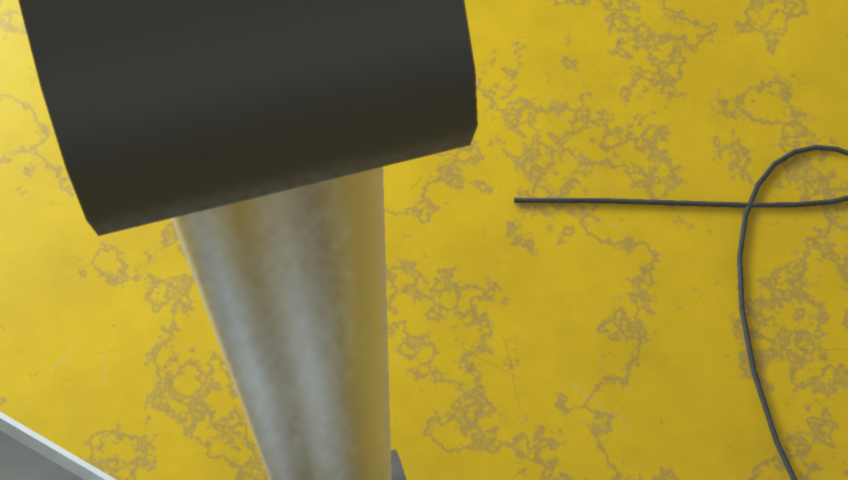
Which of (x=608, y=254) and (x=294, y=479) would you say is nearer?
(x=294, y=479)

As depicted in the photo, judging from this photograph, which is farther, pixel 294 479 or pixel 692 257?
pixel 692 257

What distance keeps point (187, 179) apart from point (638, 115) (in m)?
0.77

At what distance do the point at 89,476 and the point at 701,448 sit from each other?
1.182ft

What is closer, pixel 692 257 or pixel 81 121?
pixel 81 121

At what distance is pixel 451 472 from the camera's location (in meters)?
0.92

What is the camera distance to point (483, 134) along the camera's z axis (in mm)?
1008

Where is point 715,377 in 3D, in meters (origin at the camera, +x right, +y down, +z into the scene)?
(0.178, 0.084, 0.941)

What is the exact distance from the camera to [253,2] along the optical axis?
0.25m

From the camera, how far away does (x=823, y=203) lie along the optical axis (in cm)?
98.5

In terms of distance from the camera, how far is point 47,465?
36.04 inches

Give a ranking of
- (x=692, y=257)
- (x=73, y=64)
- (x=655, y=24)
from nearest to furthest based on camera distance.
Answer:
(x=73, y=64), (x=692, y=257), (x=655, y=24)

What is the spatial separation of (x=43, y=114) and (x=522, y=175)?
0.32 meters

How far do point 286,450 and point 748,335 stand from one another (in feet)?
1.67

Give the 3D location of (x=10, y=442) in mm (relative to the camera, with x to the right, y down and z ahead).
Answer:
(-247, 121, 921)

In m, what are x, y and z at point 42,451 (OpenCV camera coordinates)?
(-0.223, 0.124, 0.903)

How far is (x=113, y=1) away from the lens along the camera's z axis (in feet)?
0.82

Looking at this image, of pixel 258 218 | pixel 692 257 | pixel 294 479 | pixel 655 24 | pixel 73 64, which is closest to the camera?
pixel 73 64

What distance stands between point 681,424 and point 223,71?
2.347 feet

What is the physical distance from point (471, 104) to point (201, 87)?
0.05 meters

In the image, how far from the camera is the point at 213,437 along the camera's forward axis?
926 millimetres

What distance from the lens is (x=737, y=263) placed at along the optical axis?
3.179 ft

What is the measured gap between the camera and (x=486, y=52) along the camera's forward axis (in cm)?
103.2
